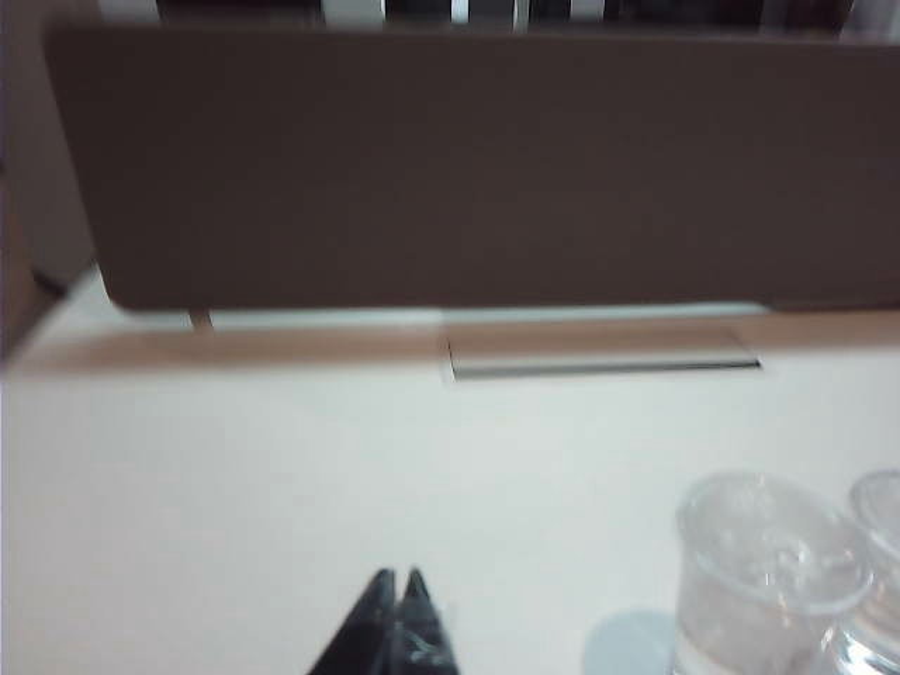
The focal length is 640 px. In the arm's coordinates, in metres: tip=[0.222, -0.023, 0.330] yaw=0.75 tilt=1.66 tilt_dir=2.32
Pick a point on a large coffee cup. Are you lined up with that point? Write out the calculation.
Large coffee cup: pixel (767, 564)
Going straight down, the gripper lands: below the picture
Gap right in the picture ≈ 0.159 m
Gap up in the picture ≈ 0.176 m
Picture right, in the arm's axes = (cos(yaw), sin(yaw)) = (cos(0.75), sin(0.75)) = (0.732, 0.682)
Picture up, in the arm's axes = (-sin(yaw), cos(yaw)) = (-0.682, 0.732)
Move = gap right × picture right + gap up × picture up = 0.159 × (0.732, 0.682) + 0.176 × (-0.682, 0.732) = (-0.004, 0.237) m
New position = tip + move = (0.222, -0.023) + (-0.004, 0.237) = (0.218, 0.214) m
Distance to move = √((-0.004)² + 0.237²) = 0.237 m
Lined up (within 0.02 m)? 0.237 ≥ 0.02, so no
